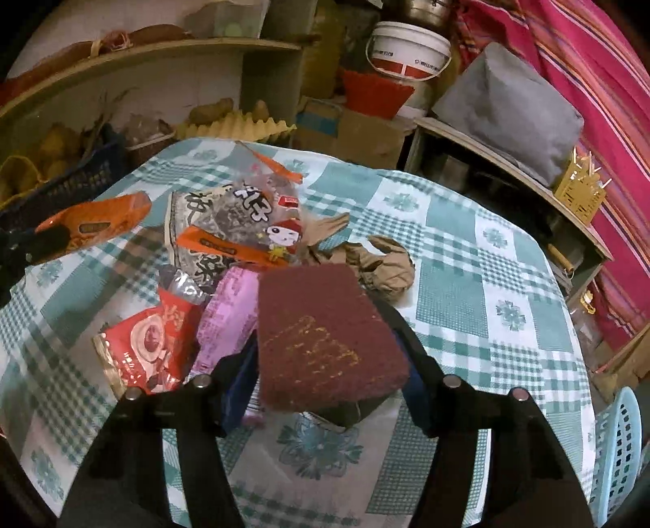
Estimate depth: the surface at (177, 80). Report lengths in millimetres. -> The z-distance from the camera to the surface at (177, 80) is 480 millimetres.
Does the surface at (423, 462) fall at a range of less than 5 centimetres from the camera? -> Nope.
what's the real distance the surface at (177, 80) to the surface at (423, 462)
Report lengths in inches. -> The 3D distance between the surface at (177, 80) and the surface at (423, 462) comes to 35.8 inches.
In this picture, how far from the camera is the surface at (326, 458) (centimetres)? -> The surface at (326, 458) is at a depth of 11.3 centimetres.
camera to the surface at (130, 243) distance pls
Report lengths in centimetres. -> The depth of the surface at (130, 243) is 19.8 centimetres.
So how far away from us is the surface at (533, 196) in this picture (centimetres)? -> The surface at (533, 196) appears at a camera distance of 64.9 centimetres.
